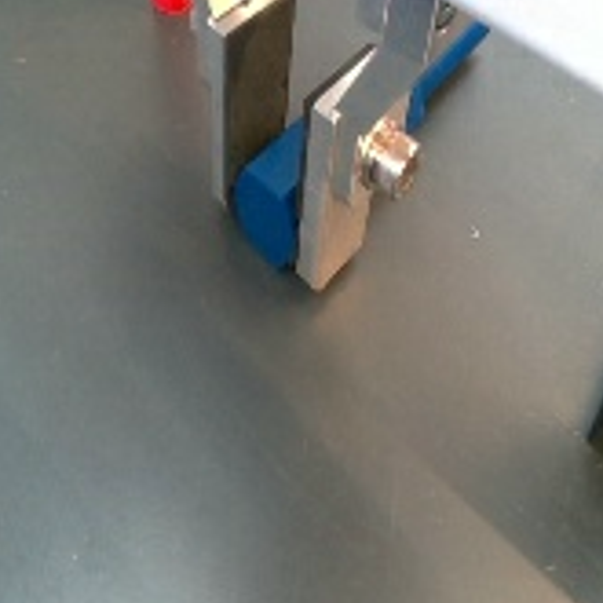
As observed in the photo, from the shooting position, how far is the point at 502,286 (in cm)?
15.5

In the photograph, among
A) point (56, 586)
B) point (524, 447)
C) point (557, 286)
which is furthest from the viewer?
point (557, 286)

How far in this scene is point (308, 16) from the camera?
0.203m

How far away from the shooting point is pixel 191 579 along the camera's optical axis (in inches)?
4.42

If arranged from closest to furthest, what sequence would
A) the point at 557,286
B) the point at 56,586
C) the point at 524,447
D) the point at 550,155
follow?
the point at 56,586, the point at 524,447, the point at 557,286, the point at 550,155

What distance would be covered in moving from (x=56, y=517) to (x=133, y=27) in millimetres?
130

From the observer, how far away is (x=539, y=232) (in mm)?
165

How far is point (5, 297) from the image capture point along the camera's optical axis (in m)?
0.139

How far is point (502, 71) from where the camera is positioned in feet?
0.646

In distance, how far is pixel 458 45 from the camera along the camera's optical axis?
0.185 meters

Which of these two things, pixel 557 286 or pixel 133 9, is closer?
pixel 557 286

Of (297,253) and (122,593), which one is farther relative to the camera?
(297,253)

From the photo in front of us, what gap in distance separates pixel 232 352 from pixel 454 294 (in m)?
0.059

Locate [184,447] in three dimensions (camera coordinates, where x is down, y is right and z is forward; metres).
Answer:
(0.024, -0.026, 0.125)

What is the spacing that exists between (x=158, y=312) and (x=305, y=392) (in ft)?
0.129

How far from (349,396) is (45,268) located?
8.1 centimetres

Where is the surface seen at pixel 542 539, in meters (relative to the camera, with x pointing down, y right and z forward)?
(0.038, 0.051, 0.124)

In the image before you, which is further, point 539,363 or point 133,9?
point 133,9

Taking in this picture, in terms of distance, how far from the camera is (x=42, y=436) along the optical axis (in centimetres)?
12.3

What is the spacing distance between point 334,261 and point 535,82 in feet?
0.321

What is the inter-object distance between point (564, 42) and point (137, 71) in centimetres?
14.6

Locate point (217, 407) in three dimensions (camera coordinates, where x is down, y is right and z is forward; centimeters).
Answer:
(1.8, -1.9, 13.0)

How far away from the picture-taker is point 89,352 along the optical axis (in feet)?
0.439
